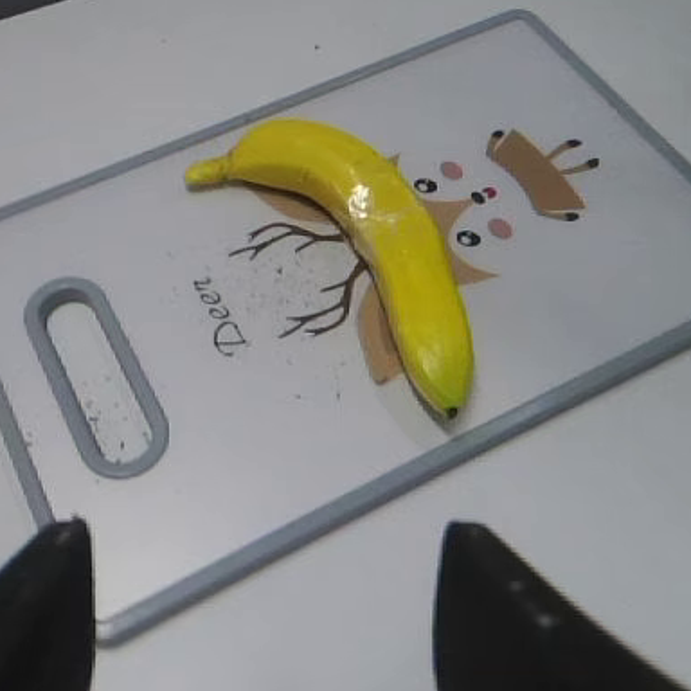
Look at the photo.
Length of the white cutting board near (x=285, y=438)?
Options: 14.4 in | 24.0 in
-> 14.4 in
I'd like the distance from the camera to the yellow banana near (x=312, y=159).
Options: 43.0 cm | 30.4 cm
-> 43.0 cm
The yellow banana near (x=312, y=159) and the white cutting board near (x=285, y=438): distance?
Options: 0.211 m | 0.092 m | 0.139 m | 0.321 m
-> 0.139 m
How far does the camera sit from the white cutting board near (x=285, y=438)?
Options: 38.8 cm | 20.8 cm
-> 38.8 cm
